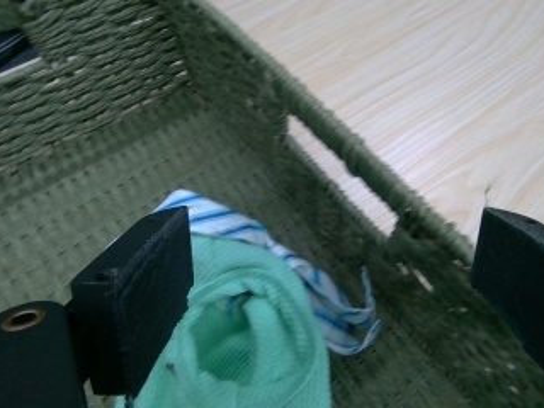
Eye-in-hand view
Q: Depth of point x=373, y=94 from the viewer? Roughly is fine. Write numbers in words.
A: three hundred twenty millimetres
Q: Depth of the striped cloth at x=315, y=281 from the viewer? Roughly is fine. Write numbers in words.
A: two hundred ten millimetres
Q: Depth of point x=147, y=184 from the viewer? Roughly is fine. Write numbers in words.
A: two hundred eighty-one millimetres
Q: Depth of the green cloth at x=269, y=340 from the viewer? Roughly is fine. Write numbers in words.
A: one hundred eighty-one millimetres
